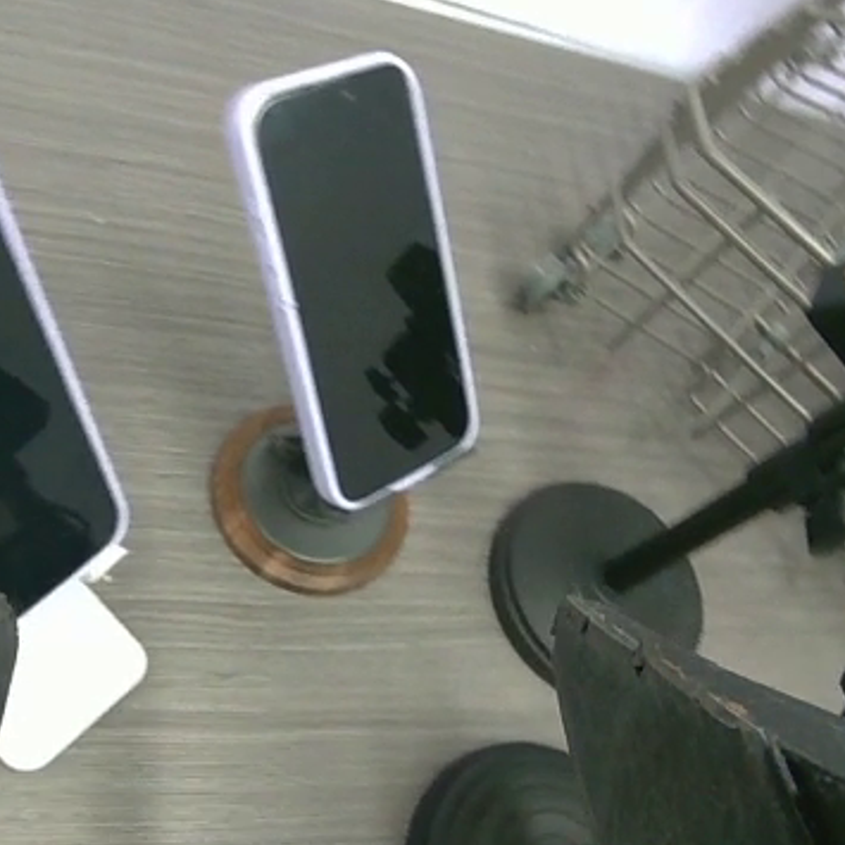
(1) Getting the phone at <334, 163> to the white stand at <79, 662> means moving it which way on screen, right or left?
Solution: left
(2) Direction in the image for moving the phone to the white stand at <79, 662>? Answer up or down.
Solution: down
